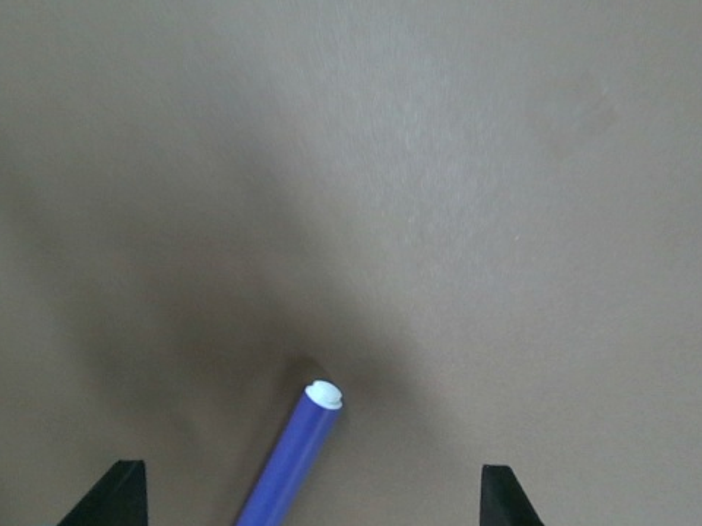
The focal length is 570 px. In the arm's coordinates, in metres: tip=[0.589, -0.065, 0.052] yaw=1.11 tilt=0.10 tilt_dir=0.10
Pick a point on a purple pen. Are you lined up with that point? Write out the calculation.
Purple pen: at (269, 493)
Where the gripper would land: (316, 406)
Error right in the picture ≈ -0.019 m
Error up in the picture ≈ -0.034 m
Picture right, in the arm's axes = (cos(yaw), sin(yaw)) = (cos(1.11), sin(1.11)) = (0.445, 0.896)
Picture up, in the arm's axes = (-sin(yaw), cos(yaw)) = (-0.896, 0.445)
Move = error right × picture right + error up × picture up = -0.019 × (0.445, 0.896) + (-0.034) × (-0.896, 0.445) = (0.022, -0.032) m
Goal = tip + move = (0.589, -0.065) + (0.022, -0.032) = (0.611, -0.097) m
Length of the move = √(0.022² + (-0.032)²) = 0.039 m
Lined up (within 0.02 m)? 0.039 ≥ 0.02, so no
